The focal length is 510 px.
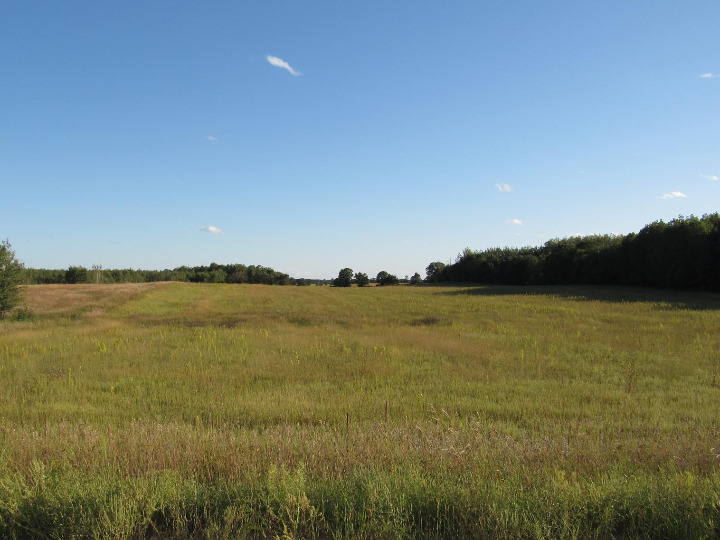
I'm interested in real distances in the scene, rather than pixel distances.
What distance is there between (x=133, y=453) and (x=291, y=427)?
285 cm

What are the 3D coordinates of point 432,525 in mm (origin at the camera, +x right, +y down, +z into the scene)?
(620, 2228, 4386)

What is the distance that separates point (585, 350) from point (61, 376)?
1906 cm

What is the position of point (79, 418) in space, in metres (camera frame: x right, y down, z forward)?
(-5.49, 2.91, 9.46)

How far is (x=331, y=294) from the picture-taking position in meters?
73.2

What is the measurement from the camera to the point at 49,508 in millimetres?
4115

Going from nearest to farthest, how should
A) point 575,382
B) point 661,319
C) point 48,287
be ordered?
point 575,382 → point 661,319 → point 48,287

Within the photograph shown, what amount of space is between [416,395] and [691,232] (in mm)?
67095

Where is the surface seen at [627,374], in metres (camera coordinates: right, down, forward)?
(7.85, 3.15, 15.55)

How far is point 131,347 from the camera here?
20.6m

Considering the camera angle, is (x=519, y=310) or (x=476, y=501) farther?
(x=519, y=310)

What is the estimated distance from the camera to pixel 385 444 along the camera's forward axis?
21.4 feet

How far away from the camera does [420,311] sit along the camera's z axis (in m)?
44.7

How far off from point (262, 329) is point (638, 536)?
25.5 metres

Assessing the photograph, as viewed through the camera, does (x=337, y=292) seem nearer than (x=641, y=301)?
No

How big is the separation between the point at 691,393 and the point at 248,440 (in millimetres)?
11304

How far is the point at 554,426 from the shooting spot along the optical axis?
9433 millimetres

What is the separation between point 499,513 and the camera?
4262 mm

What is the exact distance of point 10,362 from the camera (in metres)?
16.3

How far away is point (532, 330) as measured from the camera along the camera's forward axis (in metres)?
29.1

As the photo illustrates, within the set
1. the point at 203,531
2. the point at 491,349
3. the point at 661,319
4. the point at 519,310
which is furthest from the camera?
the point at 519,310

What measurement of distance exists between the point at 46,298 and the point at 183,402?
51031 millimetres
